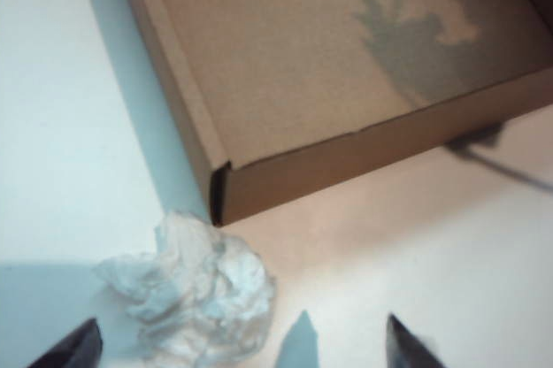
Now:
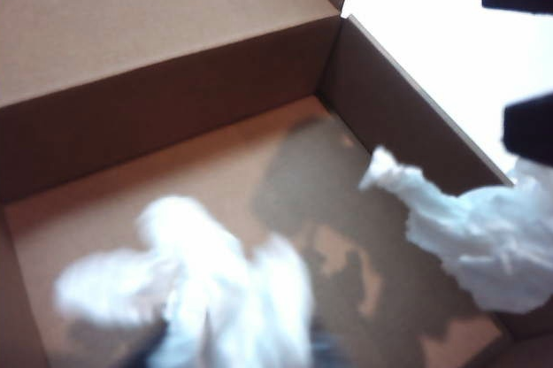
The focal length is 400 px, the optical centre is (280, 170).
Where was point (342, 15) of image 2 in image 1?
out of view
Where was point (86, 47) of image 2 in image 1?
out of view
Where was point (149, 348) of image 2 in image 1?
on the gripper
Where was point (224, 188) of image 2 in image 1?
out of view
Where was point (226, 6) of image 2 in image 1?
out of view
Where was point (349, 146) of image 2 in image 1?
out of view
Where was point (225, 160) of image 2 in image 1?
out of view
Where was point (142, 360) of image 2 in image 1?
on the gripper
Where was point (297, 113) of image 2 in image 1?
out of view
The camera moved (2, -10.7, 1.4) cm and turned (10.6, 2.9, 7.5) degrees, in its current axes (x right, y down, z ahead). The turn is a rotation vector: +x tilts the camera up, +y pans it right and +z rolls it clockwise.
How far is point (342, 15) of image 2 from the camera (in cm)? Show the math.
Same point in image 1: out of view, so can't triangulate
Estimated depth ≈ 22.7 cm
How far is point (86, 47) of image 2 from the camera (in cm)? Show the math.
Same point in image 1: out of view, so can't triangulate
Estimated depth ≈ 18.5 cm
